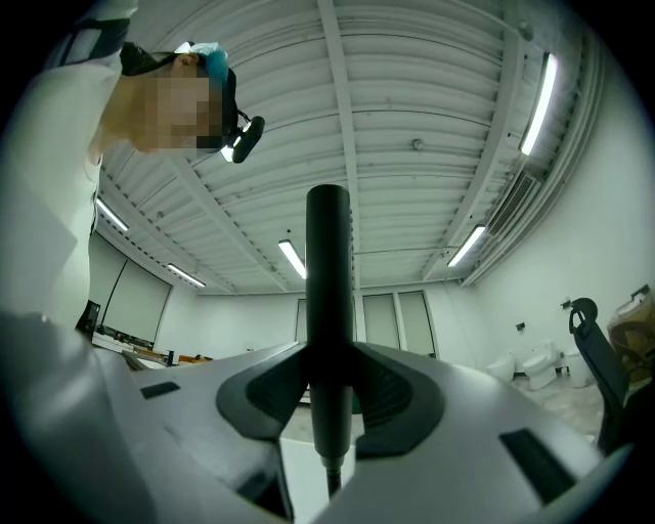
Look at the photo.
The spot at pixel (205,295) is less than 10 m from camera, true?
yes
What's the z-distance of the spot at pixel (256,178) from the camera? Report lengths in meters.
1.697 m
